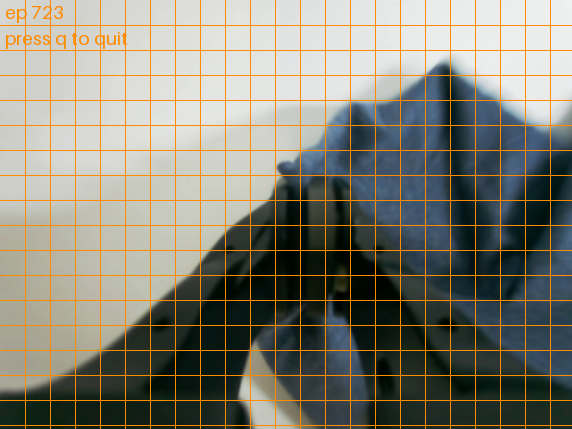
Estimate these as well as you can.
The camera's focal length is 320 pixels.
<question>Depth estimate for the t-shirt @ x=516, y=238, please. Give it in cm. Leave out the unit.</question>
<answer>14.0</answer>
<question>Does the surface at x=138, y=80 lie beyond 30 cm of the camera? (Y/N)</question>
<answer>N</answer>
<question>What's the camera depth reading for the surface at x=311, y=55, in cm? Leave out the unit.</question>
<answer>15.0</answer>
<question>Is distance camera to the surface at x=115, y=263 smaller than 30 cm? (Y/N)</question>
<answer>Y</answer>
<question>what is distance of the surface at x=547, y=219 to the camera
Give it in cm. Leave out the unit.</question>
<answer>14.2</answer>
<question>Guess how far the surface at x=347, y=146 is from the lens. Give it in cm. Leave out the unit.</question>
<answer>14.2</answer>
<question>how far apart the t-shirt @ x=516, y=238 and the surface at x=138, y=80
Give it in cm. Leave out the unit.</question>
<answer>18.6</answer>
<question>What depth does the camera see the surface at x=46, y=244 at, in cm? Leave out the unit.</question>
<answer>15.1</answer>
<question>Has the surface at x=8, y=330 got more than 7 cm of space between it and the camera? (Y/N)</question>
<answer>Y</answer>
